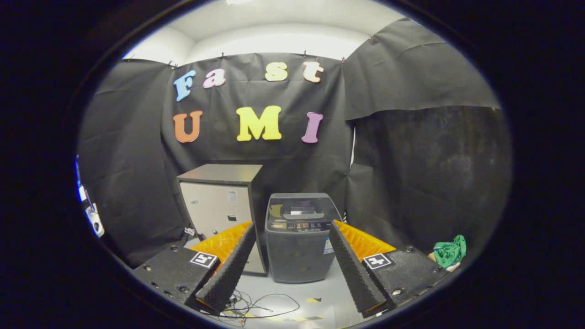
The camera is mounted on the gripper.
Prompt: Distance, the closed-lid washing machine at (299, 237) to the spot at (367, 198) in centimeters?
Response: 57.6 cm

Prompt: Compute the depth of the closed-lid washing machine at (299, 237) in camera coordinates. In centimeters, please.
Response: 57.3 cm

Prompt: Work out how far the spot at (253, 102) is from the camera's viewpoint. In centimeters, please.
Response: 82.0 cm

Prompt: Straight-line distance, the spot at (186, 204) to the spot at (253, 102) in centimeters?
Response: 78.1 cm

